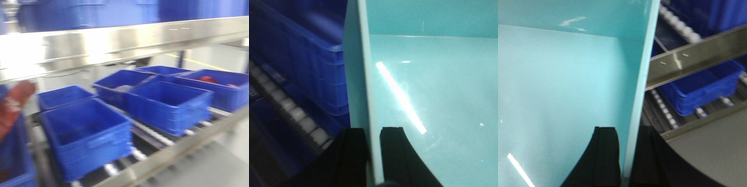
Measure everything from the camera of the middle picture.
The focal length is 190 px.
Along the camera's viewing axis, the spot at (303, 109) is 447 mm out.
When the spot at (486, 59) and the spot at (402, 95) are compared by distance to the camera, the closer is the spot at (402, 95).
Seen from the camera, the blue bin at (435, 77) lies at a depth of 229 mm.
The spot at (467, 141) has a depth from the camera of 208 mm.
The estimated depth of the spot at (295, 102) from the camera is 461 mm.
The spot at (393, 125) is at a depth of 190 mm.
